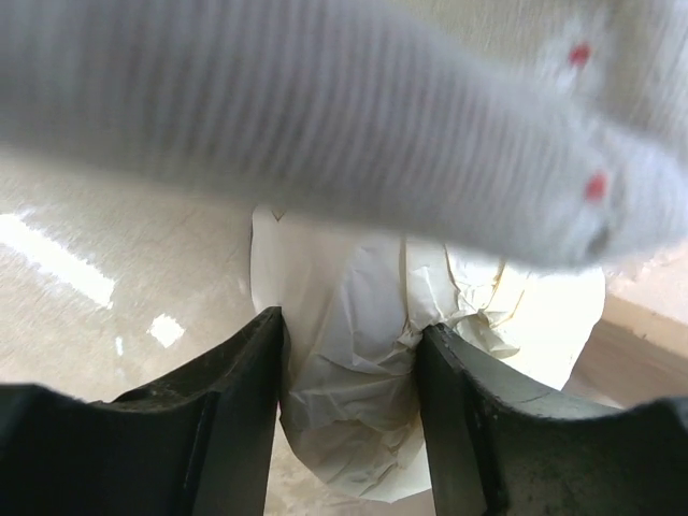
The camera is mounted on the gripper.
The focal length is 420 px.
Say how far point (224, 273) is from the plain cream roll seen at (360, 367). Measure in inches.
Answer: 4.5 in
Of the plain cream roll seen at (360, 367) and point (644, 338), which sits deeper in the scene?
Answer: point (644, 338)
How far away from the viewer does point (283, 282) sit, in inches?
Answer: 5.4 in
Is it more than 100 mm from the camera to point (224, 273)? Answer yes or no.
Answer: yes
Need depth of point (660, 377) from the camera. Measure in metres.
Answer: 0.216 m
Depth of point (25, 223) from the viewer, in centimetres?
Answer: 16.9 cm
